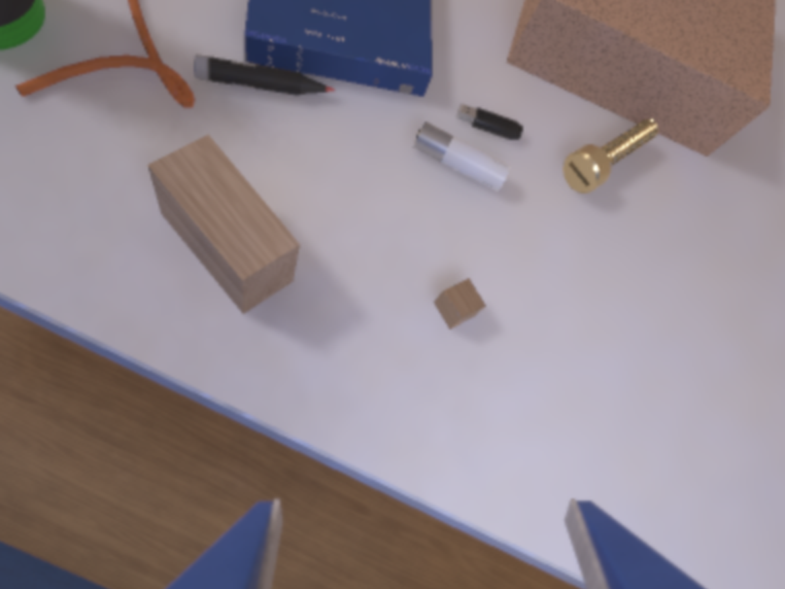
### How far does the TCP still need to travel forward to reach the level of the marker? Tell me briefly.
Something like 12.2 in.

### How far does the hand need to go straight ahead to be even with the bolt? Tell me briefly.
11.9 in from the fingertips.

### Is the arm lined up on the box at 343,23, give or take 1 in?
no

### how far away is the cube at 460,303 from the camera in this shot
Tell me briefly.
Roughly 12.7 in from the viewpoint.

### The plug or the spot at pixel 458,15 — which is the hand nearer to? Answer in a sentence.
Closer one's the plug.

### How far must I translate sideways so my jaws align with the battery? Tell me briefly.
1.8 in to the right.

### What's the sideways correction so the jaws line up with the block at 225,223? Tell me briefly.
Should be 3.4 in to the left.

